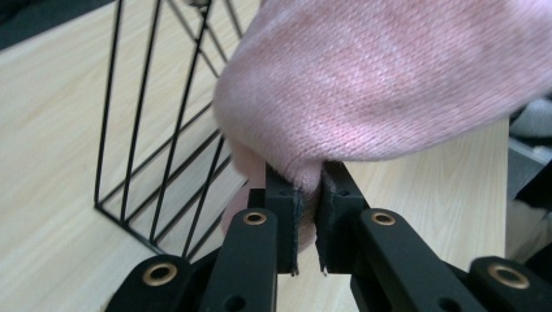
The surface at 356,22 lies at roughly 10.0cm from the camera.
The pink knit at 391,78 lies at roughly 9.8cm from the camera.
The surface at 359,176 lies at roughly 31.2cm from the camera.
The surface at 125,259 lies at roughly 23.0cm from the camera.
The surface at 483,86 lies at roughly 9.6cm from the camera.
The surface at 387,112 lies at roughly 9.8cm from the camera.
